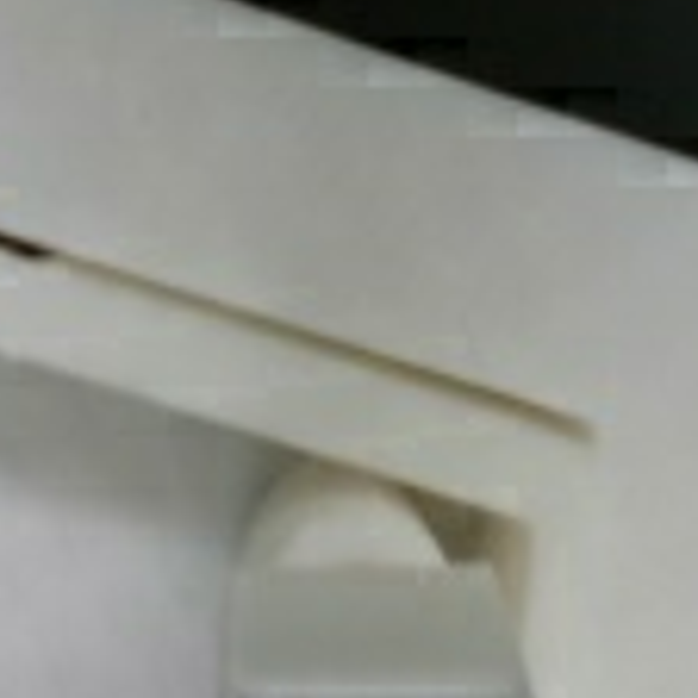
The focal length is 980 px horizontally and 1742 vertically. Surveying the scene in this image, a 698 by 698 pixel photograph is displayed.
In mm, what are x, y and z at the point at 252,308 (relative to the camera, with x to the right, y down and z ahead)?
(-12, -3, 119)

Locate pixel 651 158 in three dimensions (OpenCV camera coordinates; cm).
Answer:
(3.8, -1.3, 12.4)

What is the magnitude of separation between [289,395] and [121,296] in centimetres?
2.1

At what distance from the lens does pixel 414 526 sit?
130 millimetres

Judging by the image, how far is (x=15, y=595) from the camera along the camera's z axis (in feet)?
0.47

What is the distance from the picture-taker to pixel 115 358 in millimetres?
117

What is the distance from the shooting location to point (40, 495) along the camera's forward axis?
0.14 meters

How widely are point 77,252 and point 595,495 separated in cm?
6.6

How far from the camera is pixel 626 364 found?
0.12m

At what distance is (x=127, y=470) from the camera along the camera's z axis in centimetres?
14.3

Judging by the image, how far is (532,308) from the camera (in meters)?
0.12

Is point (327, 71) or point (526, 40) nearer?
point (327, 71)

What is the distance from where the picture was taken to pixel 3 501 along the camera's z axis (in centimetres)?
14.1

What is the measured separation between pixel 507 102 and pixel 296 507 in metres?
0.04

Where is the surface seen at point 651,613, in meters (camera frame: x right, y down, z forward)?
(0.038, 0.019, 0.127)

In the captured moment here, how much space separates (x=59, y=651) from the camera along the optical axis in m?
0.14

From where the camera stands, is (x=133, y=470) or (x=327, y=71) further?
(x=133, y=470)

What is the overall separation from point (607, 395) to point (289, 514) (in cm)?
4.3

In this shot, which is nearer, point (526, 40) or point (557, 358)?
point (557, 358)

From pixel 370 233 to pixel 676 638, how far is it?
0.161 feet

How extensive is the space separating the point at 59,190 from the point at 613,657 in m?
0.08
